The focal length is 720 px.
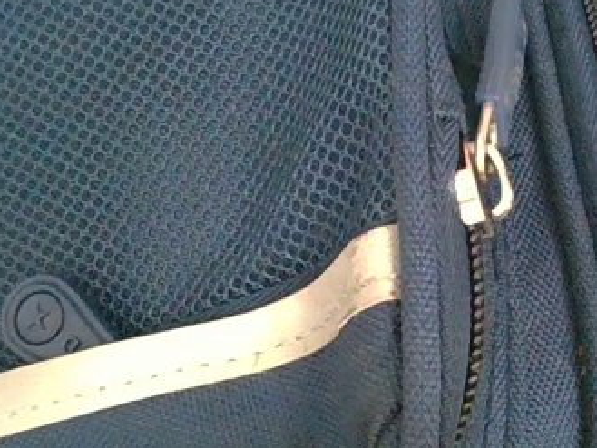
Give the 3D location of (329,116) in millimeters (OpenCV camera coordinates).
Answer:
(5, -16, 110)

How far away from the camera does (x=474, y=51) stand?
114mm

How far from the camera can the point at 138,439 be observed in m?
0.125

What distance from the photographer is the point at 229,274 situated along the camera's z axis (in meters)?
0.120

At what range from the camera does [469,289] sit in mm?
95

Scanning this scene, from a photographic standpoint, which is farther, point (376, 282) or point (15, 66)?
point (15, 66)

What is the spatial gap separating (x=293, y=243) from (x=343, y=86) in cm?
2.6

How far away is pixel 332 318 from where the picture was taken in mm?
108

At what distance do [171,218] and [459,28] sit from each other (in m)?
0.058

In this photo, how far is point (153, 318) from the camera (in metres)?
0.125

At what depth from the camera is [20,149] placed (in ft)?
0.434

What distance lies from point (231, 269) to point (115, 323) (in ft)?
0.076

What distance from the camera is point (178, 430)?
123 millimetres

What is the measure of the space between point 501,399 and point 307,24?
2.60 inches

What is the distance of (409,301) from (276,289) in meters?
0.031

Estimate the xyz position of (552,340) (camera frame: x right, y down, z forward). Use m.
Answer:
(0.040, 0.018, 0.109)

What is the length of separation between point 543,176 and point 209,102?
58 millimetres

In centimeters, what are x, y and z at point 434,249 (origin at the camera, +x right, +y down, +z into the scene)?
(1.7, 0.3, 9.0)

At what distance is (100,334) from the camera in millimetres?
125
